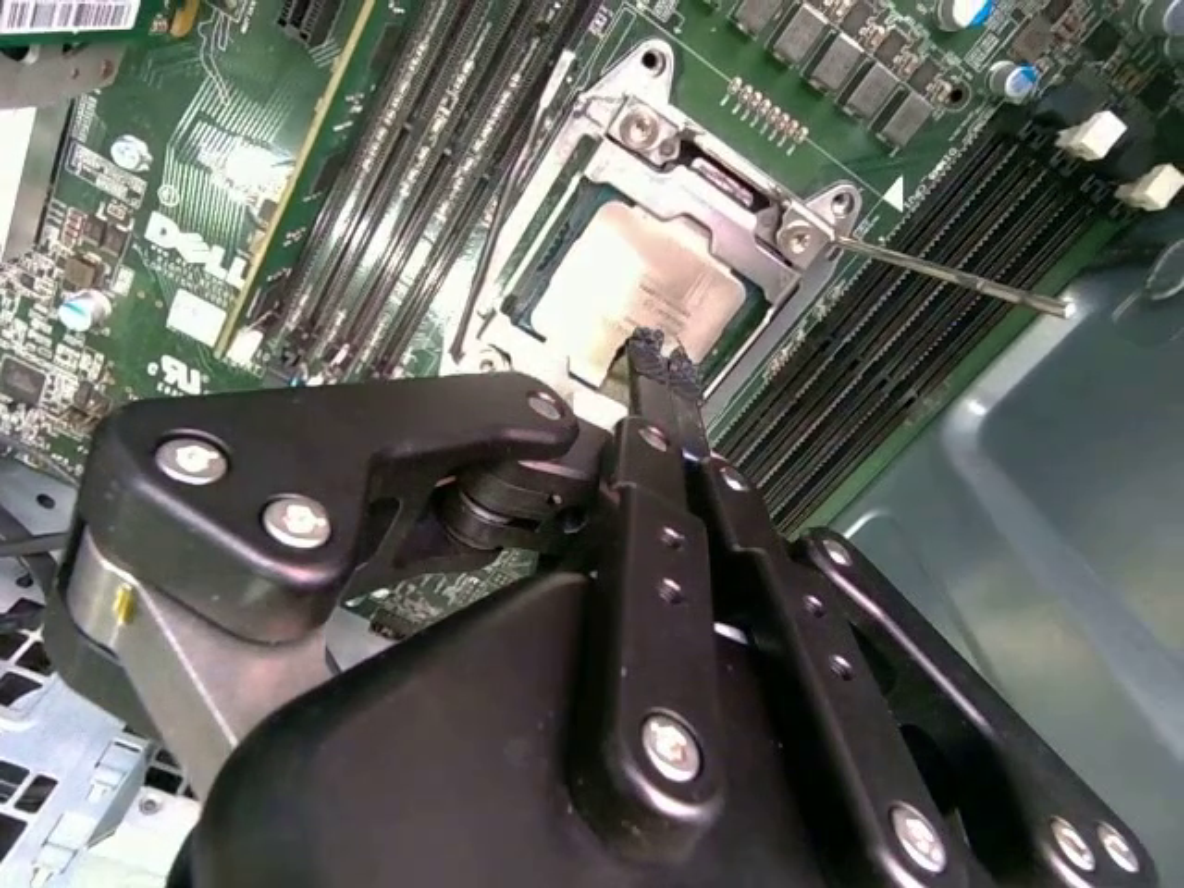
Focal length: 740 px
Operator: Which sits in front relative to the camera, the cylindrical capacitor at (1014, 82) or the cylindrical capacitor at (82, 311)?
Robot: the cylindrical capacitor at (1014, 82)
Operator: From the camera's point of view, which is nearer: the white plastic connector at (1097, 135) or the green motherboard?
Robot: the white plastic connector
